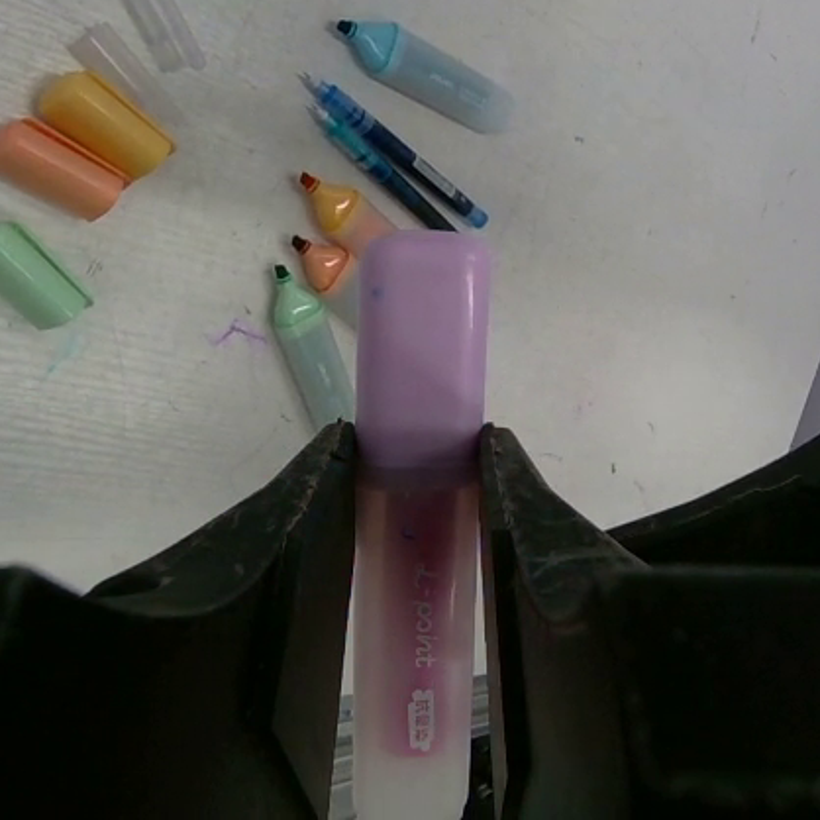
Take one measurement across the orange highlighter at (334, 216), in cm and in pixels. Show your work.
Actual size ≈ 2.3 cm
Opposite edges: (322, 230), (358, 191)
Size in the image = √((358 - 322)² + (230 - 191)²) = 53 px
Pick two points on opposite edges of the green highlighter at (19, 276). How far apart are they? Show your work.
Actual size ≈ 2.2 cm
Opposite edges: (2, 297), (44, 248)
Size in the image = √((44 - 2)² + (297 - 248)²) = 65 px
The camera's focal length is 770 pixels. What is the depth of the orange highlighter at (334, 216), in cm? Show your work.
Depth = focal length × actual size / size in the image = 770 × 2.3 / 53 = 33.4 cm
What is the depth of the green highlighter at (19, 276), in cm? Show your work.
Depth = focal length × actual size / size in the image = 770 × 2.2 / 65 = 26.1 cm
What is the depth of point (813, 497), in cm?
16.6
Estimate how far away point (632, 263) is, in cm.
49.9
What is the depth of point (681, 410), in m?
0.584
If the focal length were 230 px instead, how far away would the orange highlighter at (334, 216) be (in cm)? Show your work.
Depth = focal length × actual size / size in the image = 230 × 2.3 / 53 = 10.0 cm
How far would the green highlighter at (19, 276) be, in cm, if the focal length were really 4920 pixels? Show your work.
Depth = focal length × actual size / size in the image = 4920 × 2.2 / 65 = 166.5 cm
